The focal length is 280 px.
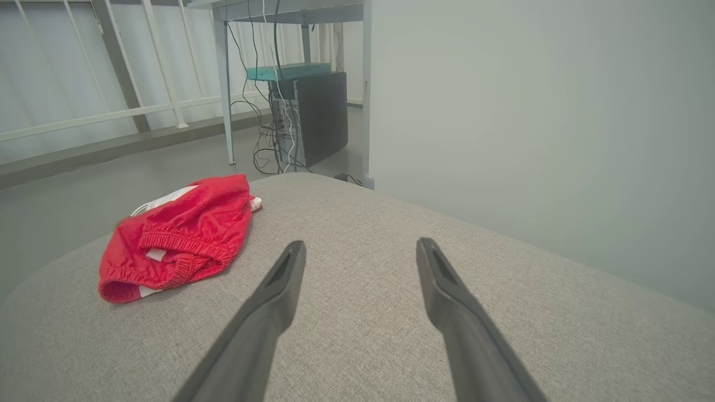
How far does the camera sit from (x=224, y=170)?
1.540 metres

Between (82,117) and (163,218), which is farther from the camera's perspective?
(82,117)

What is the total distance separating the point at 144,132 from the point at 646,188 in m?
2.467

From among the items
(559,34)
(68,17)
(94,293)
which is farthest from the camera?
(68,17)

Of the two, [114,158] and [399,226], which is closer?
[399,226]

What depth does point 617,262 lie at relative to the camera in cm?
52.1

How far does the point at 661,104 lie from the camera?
397 mm

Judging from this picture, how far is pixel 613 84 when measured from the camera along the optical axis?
425 millimetres

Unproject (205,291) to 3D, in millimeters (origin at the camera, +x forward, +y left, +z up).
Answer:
(274, 151, -69)

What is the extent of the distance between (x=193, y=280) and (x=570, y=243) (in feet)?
2.221

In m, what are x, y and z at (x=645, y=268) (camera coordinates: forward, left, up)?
(0.493, -0.542, -0.085)

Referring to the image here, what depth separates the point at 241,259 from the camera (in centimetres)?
31.3

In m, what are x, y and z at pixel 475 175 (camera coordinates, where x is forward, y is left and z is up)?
(0.638, -0.277, 0.112)

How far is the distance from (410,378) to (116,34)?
2294 mm

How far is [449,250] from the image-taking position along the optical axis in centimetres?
32.6

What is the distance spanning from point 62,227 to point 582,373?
5.349 feet

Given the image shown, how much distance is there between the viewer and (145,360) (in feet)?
0.717

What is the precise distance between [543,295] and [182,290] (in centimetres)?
35.9

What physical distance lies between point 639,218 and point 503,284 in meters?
0.414

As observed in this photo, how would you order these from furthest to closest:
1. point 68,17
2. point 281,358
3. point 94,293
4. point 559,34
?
point 68,17, point 559,34, point 94,293, point 281,358

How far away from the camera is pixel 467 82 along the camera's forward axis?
1.867ft

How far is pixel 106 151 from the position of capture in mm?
1662

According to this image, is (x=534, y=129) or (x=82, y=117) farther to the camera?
(x=82, y=117)
